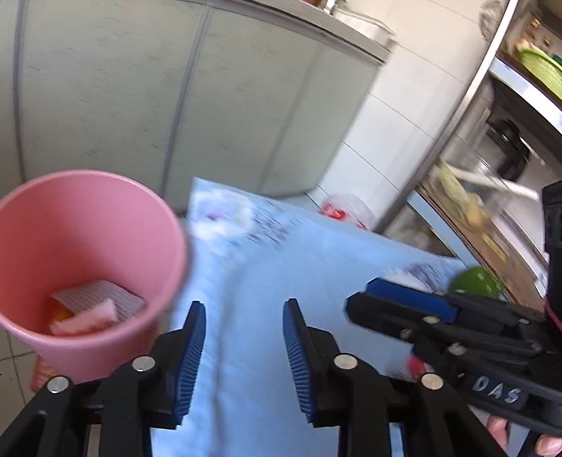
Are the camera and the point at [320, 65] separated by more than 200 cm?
No
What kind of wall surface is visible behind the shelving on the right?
White tiles
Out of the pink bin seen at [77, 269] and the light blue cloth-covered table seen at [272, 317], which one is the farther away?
pink bin
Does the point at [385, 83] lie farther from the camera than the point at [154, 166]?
Yes
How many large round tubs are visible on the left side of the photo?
One tub
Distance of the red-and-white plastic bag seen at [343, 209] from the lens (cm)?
107.3
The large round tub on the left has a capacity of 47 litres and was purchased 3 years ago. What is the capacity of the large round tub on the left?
The large round tub on the left has a capacity of 47 litres.
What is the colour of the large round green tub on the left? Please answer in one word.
Pink
